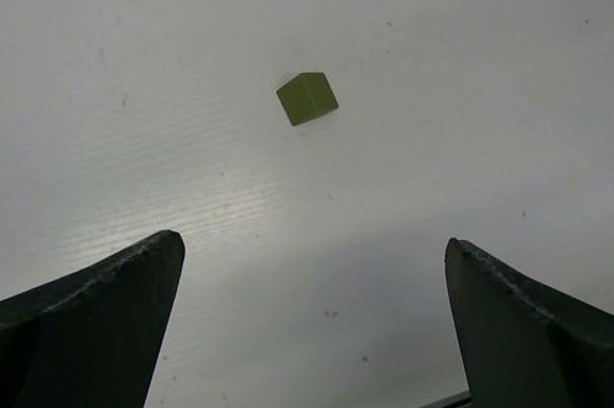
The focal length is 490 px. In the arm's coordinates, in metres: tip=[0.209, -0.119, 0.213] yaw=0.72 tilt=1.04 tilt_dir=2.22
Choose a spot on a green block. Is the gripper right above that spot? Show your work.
Green block: at (307, 98)
Spot straight below the gripper: (287, 257)
Error right in the image ≈ 0.011 m
Error up in the image ≈ 0.111 m
Image right, in the arm's axes = (cos(yaw), sin(yaw)) = (cos(0.72), sin(0.72)) = (0.752, 0.659)
Image up, in the arm's axes = (-sin(yaw), cos(yaw)) = (-0.659, 0.752)
Move = error right × image right + error up × image up = 0.011 × (0.752, 0.659) + 0.111 × (-0.659, 0.752) = (-0.065, 0.091) m
New position = tip + move = (0.209, -0.119) + (-0.065, 0.091) = (0.144, -0.028) m
Distance to move = √((-0.065)² + 0.091²) = 0.112 m
Lined up (within 0.02 m)? 0.112 ≥ 0.02, so no
